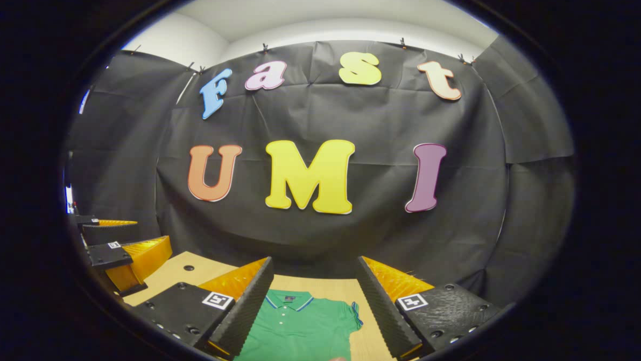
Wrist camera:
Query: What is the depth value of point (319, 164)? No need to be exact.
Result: about 0.66m
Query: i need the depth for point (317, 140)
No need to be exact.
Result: about 0.67m
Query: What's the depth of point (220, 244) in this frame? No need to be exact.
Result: about 0.69m
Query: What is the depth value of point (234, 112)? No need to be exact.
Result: about 0.72m
